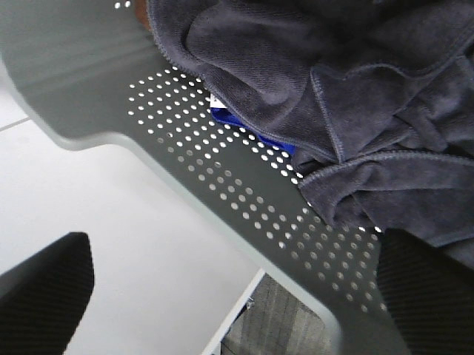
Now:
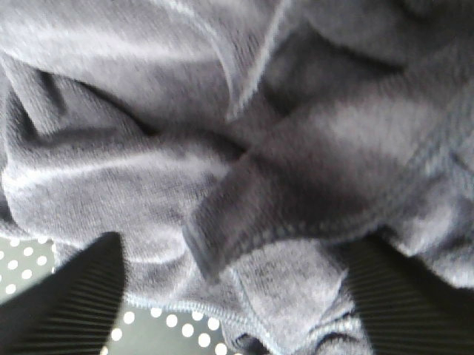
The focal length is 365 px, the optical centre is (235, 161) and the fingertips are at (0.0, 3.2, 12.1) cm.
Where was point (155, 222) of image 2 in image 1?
[278, 73]
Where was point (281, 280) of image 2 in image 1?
[356, 113]
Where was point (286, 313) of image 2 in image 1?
[355, 130]
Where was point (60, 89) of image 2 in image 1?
out of view
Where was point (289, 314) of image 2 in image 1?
[357, 131]
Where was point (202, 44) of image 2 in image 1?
out of view
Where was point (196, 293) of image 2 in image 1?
[282, 130]
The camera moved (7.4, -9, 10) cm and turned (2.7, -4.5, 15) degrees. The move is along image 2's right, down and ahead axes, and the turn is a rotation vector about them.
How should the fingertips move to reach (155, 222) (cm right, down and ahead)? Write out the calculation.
In image 1: (278, 73)
Lens distortion: small
With the camera's turn undone = (278, 73) rotated by (-2.7, 4.5, -15) degrees = (284, 78)
Disparity in y = 78 - 222 = -144 px
Pixels from centre = 78 - 161 = -83 px
Depth = (focal length × move down - pixels from centre × move ahead) / disparity = (365 × (-9) - (-83) × 10) / (-144) = (-3285 - (-830)) / (-144) = -2455 / (-144) = 17.0 cm
Right of the camera = (x - centre x) × depth / focal length = (155 - 235) × 17.0 / 365 = -3.7 cm
Down from the camera = (y - centre y) × depth / focal length = (222 - 161) × 17.0 / 365 = 2.8 cm
From the fingertips = (right, down, depth) - fingertips = (-3.7, 2.8, 17.0) - (0.0, 3.2, 12.1) = (-3.7, -0.4, 4.9) cm
Between the fingers? no
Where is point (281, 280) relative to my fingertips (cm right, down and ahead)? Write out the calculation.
In image 1: (356, 113)
Lens distortion: small
With the camera's turn undone = (356, 113) rotated by (-2.7, 4.5, -15) degrees = (373, 95)
Disparity in y = 95 - 280 = -185 px
Pixels from centre = 95 - 161 = -66 px
Depth = (focal length × move down - pixels from centre × move ahead) / disparity = (365 × (-9) - (-66) × 10) / (-185) = (-3285 - (-660)) / (-185) = -2625 / (-185) = 14.2 cm
Right of the camera = (x - centre x) × depth / focal length = (281 - 235) × 14.2 / 365 = 1.8 cm
Down from the camera = (y - centre y) × depth / focal length = (280 - 161) × 14.2 / 365 = 4.6 cm
From the fingertips = (right, down, depth) - fingertips = (1.8, 4.6, 14.2) - (0.0, 3.2, 12.1) = (1.8, 1.4, 2.1) cm
Between the fingers? no
